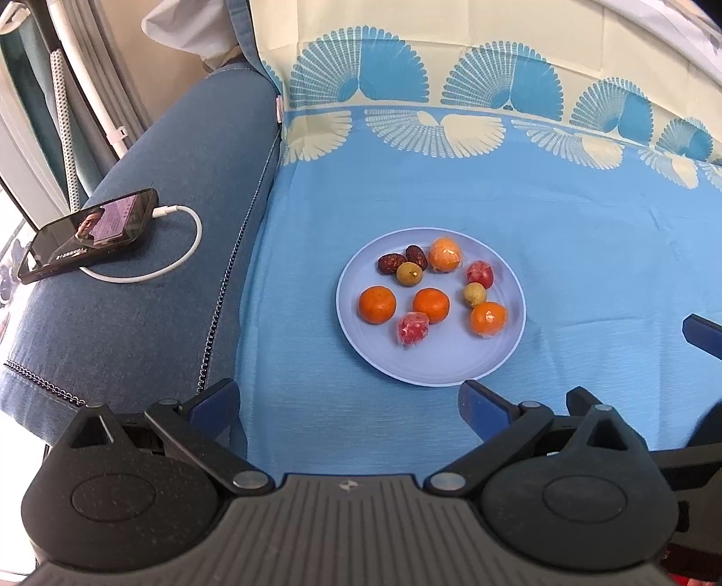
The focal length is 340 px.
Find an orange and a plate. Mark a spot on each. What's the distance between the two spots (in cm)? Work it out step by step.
Orange: pixel (377, 302), depth ≈ 33.4 cm
Plate: pixel (452, 354), depth ≈ 32.1 cm
Gap across the image ≈ 9.1 cm
Depth gap = 33.4 - 32.1 = 1.3 cm
Distance = √(gap across the image² + depth gap²) = √(9.1² + 1.3²) = 9.2 cm
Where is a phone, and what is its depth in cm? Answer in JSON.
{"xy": [89, 235], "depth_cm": 22.8}
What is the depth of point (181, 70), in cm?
67.4
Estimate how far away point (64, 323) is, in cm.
19.1
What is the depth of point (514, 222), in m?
0.424
